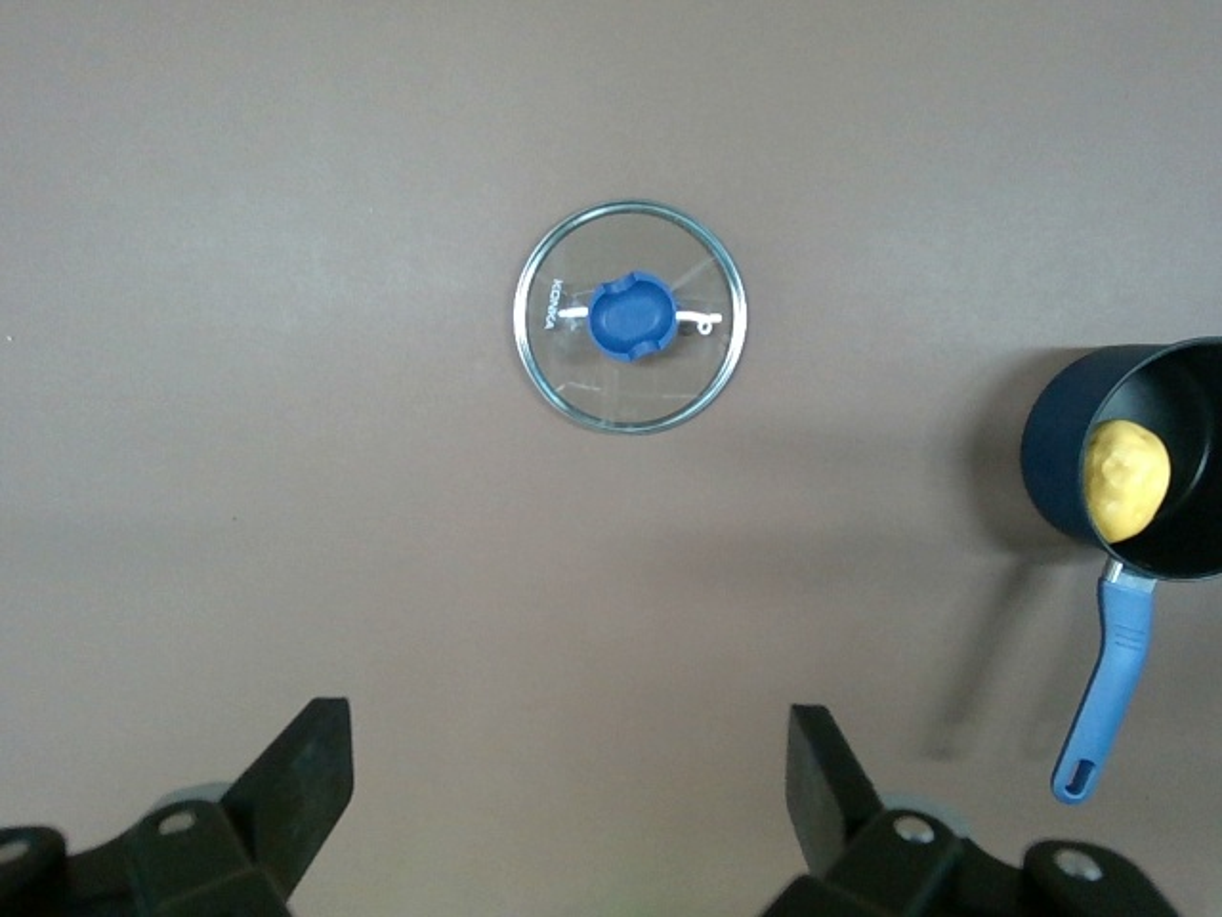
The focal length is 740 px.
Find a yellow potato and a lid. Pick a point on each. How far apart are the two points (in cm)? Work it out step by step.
Yellow potato: pixel (1127, 472), depth ≈ 52.3 cm
Lid: pixel (631, 304), depth ≈ 50.6 cm
Gap in the image plane ≈ 37.2 cm
Depth gap = 52.3 - 50.6 = 1.7 cm
Distance = √(gap in the image plane² + depth gap²) = √(37.2² + 1.7²) = 37.2 cm
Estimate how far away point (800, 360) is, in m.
0.568
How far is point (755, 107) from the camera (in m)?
0.539
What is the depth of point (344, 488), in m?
0.573
